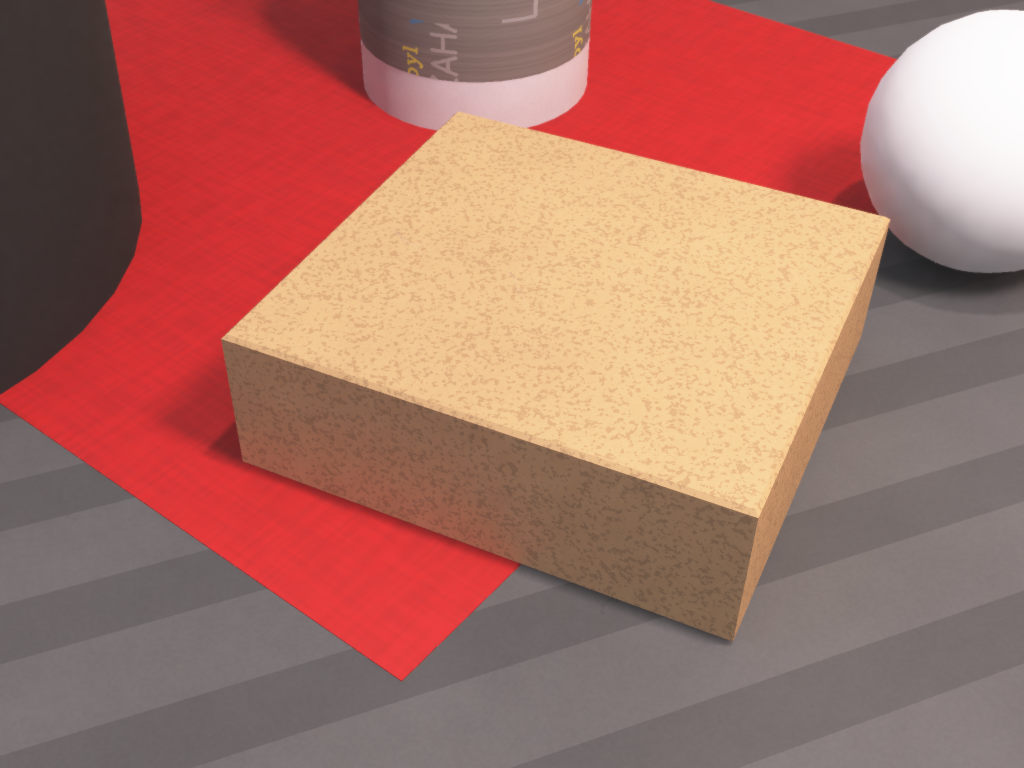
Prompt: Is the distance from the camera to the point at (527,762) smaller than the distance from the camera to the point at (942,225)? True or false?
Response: true

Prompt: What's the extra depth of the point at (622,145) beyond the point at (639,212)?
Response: 3.2 inches

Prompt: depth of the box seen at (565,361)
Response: 8.4 inches

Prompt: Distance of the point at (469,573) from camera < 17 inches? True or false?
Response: true

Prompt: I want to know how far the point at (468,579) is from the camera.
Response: 8.6 inches

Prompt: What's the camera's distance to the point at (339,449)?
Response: 8.8 inches

